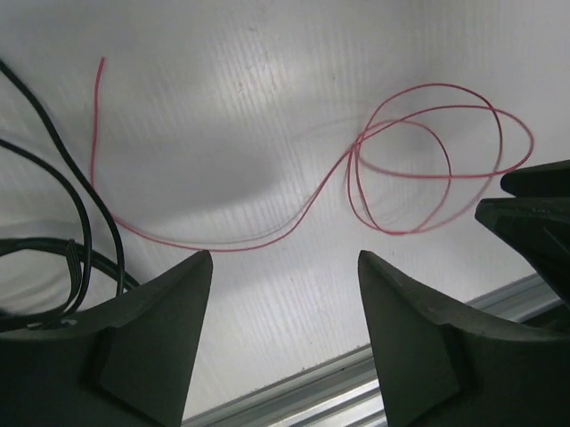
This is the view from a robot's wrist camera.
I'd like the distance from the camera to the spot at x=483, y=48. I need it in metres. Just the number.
0.204
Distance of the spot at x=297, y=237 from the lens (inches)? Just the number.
8.5
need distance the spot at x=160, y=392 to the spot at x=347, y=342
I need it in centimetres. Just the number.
19.0
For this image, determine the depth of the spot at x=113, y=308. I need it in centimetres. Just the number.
8.6
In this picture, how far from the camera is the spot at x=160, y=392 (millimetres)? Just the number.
92
